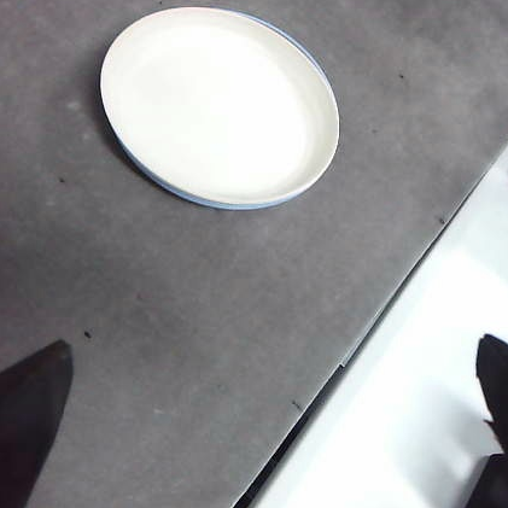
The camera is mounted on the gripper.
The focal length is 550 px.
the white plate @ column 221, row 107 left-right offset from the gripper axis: left: 5.0 centimeters
